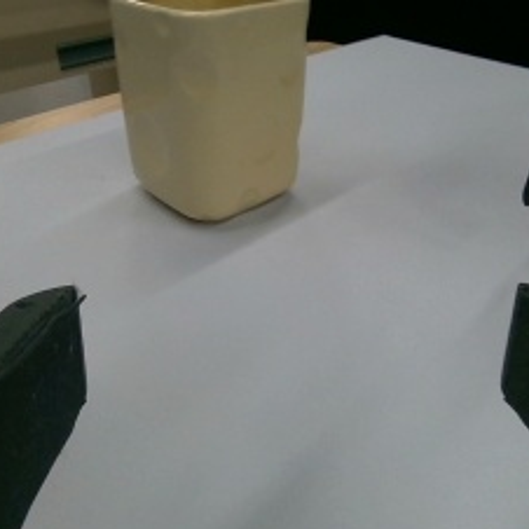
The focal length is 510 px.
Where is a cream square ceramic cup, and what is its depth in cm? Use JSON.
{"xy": [209, 52], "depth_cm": 22.2}
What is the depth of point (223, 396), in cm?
19.3
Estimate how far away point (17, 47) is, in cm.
130.6
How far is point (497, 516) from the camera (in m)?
0.156
